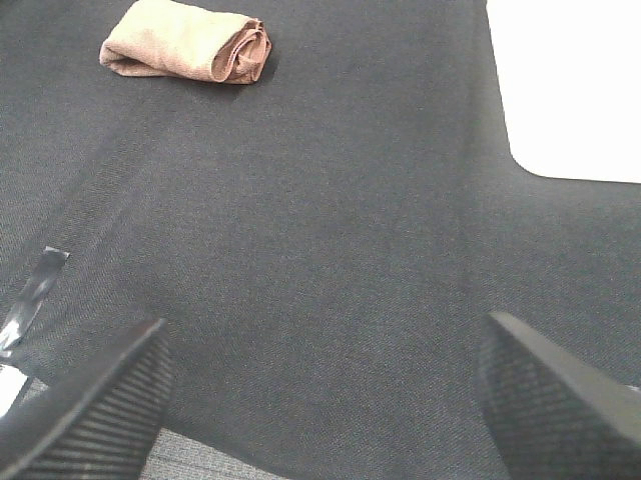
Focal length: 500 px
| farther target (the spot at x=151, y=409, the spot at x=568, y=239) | the spot at x=568, y=239 |
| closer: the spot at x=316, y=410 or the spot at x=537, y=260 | the spot at x=316, y=410 |
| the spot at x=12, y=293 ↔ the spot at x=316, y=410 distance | 0.26 meters |
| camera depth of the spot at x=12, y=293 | 0.40 meters |
